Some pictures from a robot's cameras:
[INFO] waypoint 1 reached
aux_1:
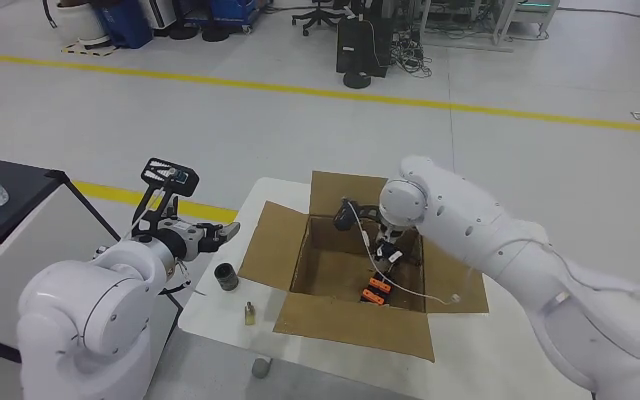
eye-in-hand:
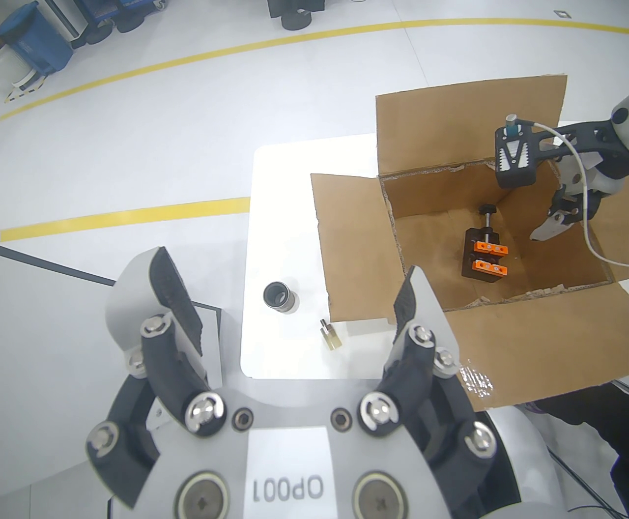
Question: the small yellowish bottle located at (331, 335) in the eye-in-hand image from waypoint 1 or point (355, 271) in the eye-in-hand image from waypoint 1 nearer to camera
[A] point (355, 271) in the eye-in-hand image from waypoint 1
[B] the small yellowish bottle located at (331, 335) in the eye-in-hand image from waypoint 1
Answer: A

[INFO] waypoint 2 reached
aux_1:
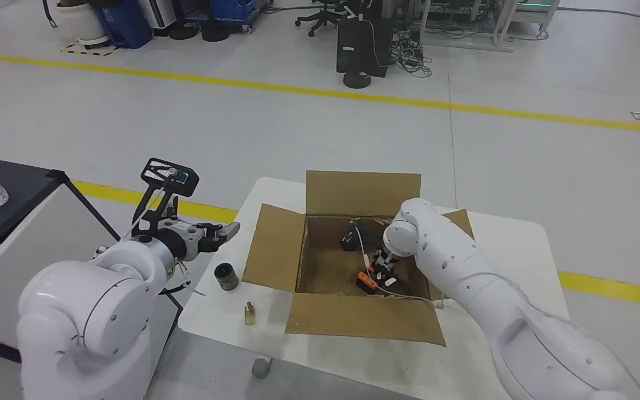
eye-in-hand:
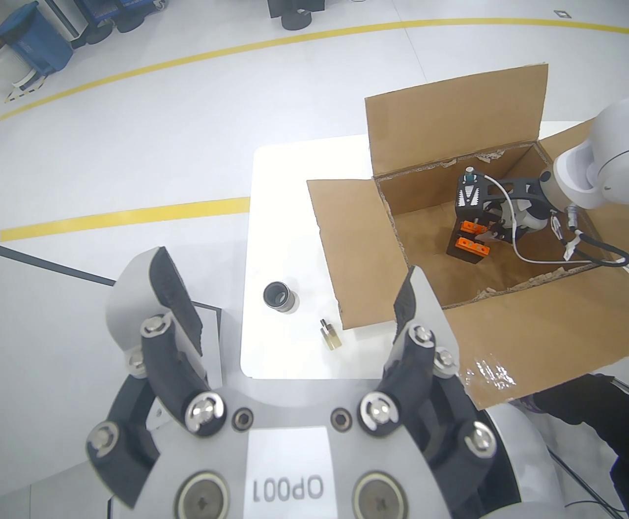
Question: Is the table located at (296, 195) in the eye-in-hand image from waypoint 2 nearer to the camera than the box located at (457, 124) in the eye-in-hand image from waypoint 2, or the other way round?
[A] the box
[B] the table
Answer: A

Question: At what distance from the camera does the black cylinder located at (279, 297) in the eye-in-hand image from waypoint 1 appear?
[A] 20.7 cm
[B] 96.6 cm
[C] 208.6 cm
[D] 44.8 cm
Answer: D

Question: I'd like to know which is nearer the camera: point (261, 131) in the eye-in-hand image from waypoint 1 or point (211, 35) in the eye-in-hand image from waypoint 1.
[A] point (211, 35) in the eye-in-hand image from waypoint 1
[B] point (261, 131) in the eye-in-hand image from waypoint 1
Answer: B

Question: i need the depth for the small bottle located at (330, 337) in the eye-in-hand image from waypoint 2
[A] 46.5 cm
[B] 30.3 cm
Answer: A

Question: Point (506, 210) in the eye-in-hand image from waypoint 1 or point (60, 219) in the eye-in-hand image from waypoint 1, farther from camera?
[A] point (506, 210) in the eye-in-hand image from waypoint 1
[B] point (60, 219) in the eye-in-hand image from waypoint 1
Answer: B

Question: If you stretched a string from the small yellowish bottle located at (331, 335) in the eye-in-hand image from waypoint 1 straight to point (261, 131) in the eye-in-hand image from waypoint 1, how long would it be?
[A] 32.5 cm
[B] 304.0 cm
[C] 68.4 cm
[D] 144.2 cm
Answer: D

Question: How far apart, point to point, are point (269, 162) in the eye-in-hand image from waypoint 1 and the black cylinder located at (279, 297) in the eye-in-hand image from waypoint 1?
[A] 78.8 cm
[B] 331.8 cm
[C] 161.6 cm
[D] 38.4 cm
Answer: D

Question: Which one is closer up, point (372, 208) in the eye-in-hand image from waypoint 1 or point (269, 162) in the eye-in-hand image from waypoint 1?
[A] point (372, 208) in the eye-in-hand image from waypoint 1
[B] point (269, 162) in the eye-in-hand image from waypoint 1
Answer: A

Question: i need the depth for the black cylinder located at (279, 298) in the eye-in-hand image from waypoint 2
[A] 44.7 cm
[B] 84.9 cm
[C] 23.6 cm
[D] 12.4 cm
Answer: A

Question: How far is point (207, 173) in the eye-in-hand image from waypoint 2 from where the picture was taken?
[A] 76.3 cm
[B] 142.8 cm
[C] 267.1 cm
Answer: B

